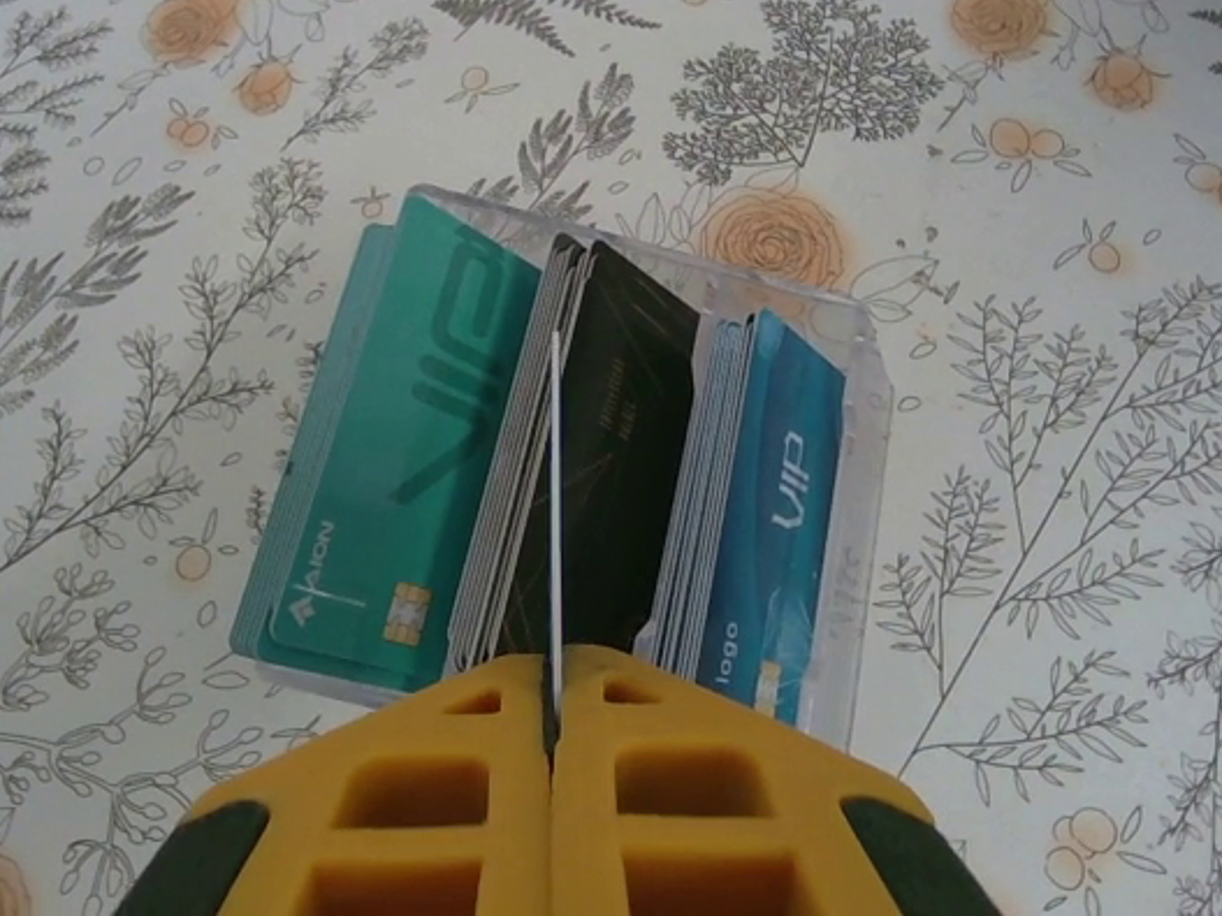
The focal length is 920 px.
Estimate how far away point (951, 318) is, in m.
0.242
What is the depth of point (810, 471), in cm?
20.4
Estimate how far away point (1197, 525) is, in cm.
21.9
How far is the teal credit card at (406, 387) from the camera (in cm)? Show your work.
True span ≈ 9.3 cm
Opposite edges: (335, 675), (449, 214)
Span in pixels = √((449 - 335)² + (675 - 214)²) = 475 px
Distance from the camera = focal length · true span / span in pixels = 920 · 9.3 / 475 = 18.0 cm
